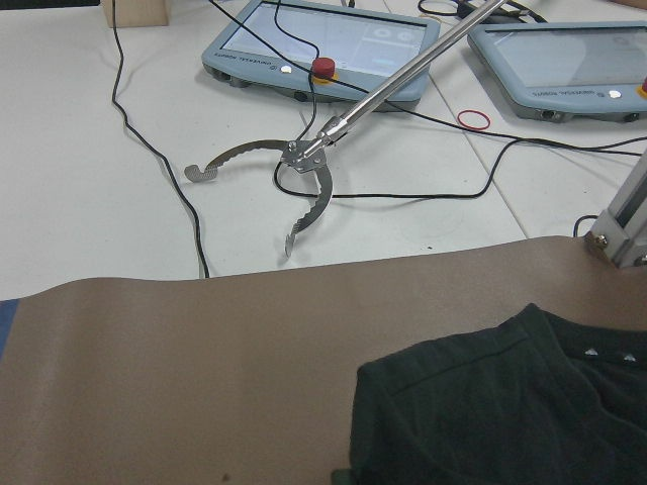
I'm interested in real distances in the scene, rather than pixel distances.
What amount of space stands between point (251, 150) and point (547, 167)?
338mm

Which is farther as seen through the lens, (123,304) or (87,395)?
(123,304)

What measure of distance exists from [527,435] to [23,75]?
0.730 meters

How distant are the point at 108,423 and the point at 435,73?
0.616 m

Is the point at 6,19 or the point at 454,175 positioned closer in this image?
the point at 454,175

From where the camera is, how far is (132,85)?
63.0 centimetres

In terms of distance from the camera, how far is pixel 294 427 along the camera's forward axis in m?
0.230

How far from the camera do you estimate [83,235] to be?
450 millimetres

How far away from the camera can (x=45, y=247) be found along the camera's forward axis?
439 mm

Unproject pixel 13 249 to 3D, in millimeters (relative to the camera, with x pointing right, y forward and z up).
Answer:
(-288, 435, -4)

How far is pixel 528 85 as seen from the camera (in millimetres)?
606

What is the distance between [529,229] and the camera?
0.474 metres

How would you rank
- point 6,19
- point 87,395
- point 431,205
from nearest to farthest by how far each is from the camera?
point 87,395 < point 431,205 < point 6,19

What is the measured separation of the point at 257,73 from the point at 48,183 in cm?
27.8

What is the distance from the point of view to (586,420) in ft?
0.746

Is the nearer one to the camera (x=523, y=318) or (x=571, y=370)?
(x=571, y=370)

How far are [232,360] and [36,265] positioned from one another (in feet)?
0.901

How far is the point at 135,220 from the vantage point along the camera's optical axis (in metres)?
0.465

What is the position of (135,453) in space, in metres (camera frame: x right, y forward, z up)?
(-0.088, 0.220, -0.097)

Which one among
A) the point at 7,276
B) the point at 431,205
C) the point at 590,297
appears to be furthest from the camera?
the point at 431,205

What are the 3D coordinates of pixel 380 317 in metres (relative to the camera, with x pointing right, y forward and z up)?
(0.033, 0.273, -0.042)

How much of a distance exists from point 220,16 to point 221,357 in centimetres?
69.2

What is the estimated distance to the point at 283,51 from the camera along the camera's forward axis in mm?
643
